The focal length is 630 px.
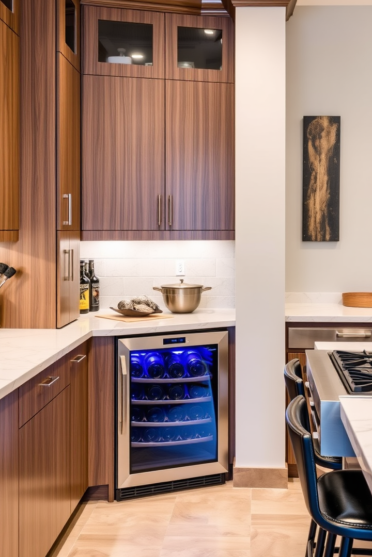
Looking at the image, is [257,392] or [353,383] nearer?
[353,383]

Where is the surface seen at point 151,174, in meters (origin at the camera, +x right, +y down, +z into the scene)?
(-0.20, -0.60, 3.62)

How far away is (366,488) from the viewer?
180 cm

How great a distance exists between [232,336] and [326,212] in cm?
105

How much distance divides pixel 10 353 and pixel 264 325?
1568 millimetres

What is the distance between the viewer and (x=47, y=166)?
3040 millimetres

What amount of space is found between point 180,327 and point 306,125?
1.59 meters

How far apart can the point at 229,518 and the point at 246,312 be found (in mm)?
1080

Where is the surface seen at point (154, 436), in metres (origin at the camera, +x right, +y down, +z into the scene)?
(-0.17, 0.86, 3.42)

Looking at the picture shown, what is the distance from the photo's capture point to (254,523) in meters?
3.08

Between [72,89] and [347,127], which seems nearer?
[72,89]

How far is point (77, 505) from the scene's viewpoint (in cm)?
310

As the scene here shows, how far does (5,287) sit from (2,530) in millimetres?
1305

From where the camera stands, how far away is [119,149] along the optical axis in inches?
141

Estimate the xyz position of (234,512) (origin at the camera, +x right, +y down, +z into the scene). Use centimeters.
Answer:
(24, 119, 320)

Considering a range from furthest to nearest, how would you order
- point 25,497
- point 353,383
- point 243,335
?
point 243,335, point 25,497, point 353,383

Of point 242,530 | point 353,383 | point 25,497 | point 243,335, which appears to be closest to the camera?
point 353,383

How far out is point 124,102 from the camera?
3.57 metres

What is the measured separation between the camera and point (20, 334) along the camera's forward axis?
2.90 metres

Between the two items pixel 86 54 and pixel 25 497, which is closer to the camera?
pixel 25 497

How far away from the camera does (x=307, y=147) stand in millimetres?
3967

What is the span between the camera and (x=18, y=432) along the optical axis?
7.22ft

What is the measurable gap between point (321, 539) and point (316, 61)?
9.76 ft
